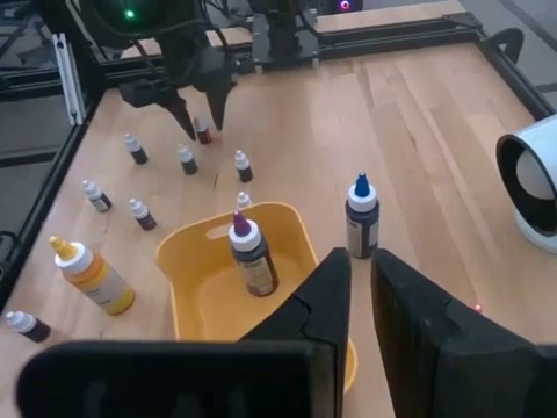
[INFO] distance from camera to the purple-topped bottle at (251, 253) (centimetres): 35.1
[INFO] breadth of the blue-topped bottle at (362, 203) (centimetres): 3.3
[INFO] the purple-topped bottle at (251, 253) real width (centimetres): 3.3
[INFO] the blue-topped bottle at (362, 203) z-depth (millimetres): 366
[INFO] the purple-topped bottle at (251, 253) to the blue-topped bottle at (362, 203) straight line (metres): 0.115
